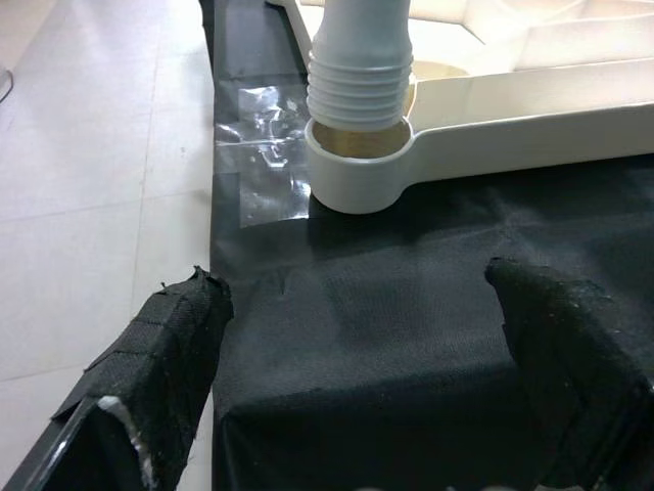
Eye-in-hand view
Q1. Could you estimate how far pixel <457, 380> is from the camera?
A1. ~6.2 inches

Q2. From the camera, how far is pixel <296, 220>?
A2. ~8.4 inches

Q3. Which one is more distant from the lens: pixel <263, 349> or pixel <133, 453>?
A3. Pixel <263, 349>

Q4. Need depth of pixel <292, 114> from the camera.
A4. ~11.2 inches

